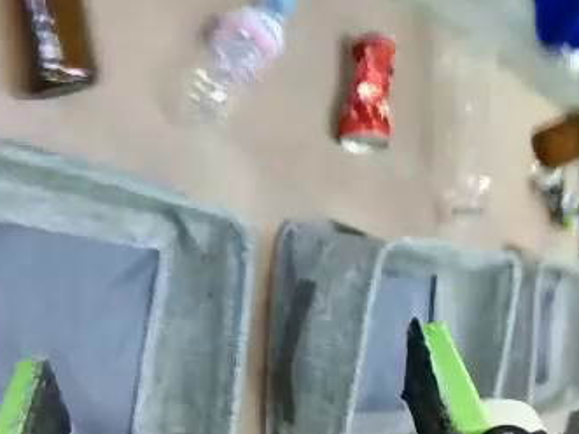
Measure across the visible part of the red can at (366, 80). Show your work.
Physical span ≈ 12.4 cm
Edges: (363, 153), (369, 36)
Apparent span = sqrt((369 - 363)^2 + (153 - 36)^2) = 117 px
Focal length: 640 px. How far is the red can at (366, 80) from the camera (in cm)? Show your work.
Distance from the camera = focal length * physical span / apparent span = 640 * 12.4 / 117 = 67.8 cm
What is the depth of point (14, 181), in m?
0.41
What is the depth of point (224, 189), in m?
0.55
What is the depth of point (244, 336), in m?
0.46
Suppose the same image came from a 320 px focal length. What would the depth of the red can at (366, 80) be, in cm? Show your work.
Distance from the camera = focal length * physical span / apparent span = 320 * 12.4 / 117 = 33.9 cm
